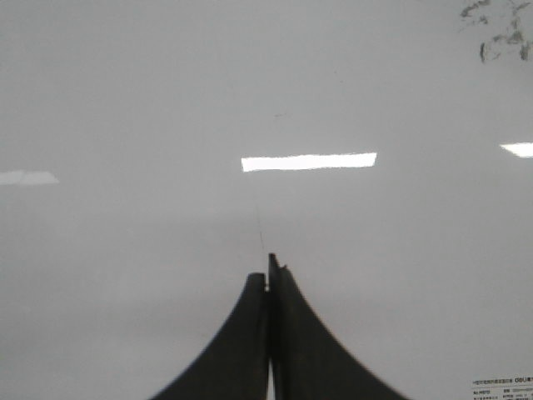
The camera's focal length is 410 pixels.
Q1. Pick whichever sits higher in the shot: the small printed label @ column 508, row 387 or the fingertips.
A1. The fingertips.

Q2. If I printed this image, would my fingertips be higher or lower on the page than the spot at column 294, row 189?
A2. Lower.

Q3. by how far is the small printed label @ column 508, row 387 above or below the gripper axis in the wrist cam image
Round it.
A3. Down by 16 centimeters.

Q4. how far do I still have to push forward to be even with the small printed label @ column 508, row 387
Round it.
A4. Roughly 13 centimeters.

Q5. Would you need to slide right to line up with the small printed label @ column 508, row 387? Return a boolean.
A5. True

